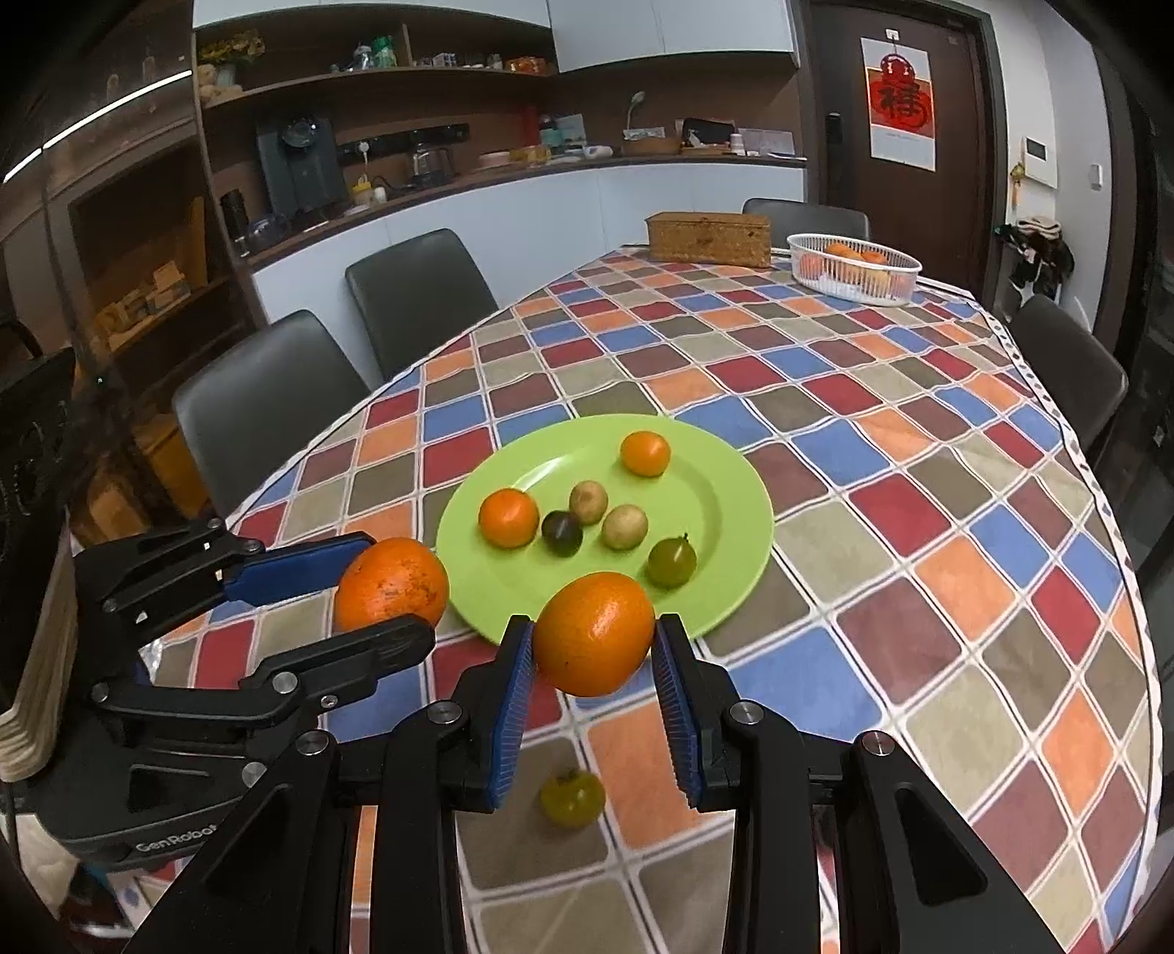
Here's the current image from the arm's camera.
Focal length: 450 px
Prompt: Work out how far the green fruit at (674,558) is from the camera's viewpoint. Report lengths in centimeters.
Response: roughly 24.5 cm

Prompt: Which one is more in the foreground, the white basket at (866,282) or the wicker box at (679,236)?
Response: the white basket

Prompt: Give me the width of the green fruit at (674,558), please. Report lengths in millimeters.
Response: roughly 28 mm

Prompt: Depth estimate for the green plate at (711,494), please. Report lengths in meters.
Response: roughly 0.299 m

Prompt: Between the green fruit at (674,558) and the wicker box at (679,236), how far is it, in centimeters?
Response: roughly 80.1 cm

